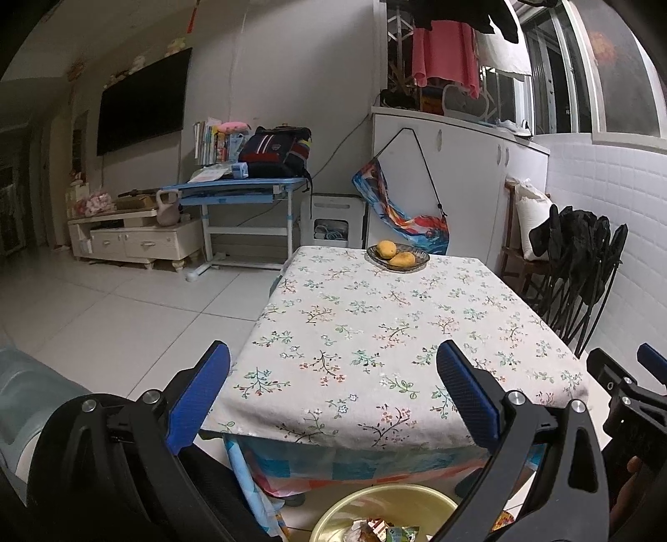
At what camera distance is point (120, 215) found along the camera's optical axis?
139.9 cm

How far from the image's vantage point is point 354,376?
26.4 centimetres

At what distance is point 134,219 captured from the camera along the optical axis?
1413mm

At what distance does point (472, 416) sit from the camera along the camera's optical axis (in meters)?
0.069

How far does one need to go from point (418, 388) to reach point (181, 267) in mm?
1661

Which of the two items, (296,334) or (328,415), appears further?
(296,334)

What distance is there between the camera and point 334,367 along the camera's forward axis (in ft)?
0.911

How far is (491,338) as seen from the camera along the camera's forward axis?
322 millimetres

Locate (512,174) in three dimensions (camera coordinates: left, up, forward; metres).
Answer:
(-1.087, 0.583, 1.193)

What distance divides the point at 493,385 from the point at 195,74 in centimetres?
222.1

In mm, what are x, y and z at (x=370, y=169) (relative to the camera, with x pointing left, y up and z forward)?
(-200, 528, 1261)

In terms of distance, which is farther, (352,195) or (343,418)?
(352,195)

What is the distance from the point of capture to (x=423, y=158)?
123.6cm

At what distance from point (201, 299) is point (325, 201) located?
33.70 inches

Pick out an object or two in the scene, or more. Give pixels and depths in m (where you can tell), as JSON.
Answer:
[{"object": "floral cloth", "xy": [375, 334], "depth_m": 0.342}, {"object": "blue desk", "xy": [242, 188]}, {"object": "yellow bin", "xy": [375, 505]}]

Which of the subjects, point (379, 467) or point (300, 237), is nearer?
point (379, 467)

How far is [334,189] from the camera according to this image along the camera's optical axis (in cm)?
155.9

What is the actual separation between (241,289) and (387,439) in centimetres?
127.3
